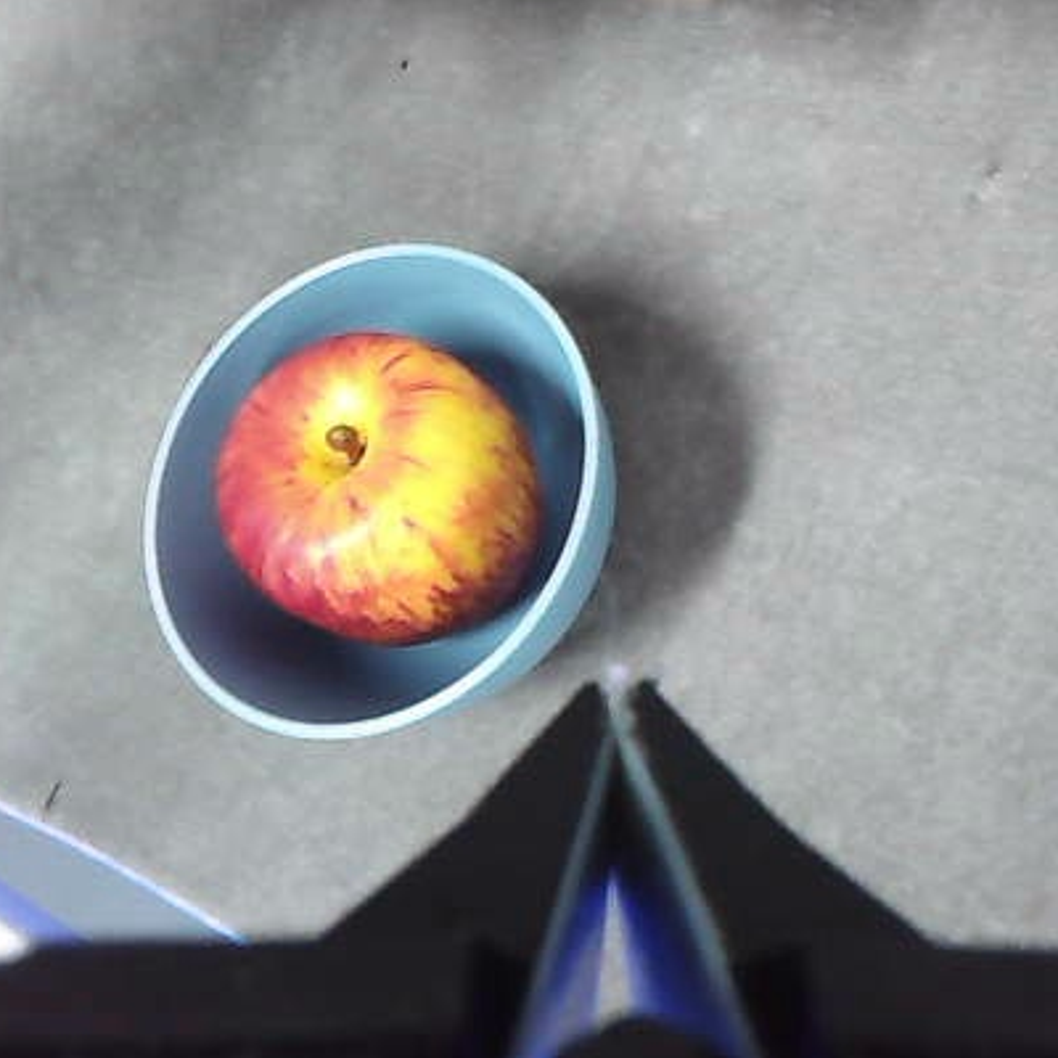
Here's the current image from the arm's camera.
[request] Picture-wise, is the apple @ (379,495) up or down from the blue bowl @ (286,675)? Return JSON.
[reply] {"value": "up"}
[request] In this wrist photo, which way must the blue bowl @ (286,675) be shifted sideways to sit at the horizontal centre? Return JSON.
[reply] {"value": "right"}
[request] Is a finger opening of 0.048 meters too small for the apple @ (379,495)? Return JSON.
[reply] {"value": true}
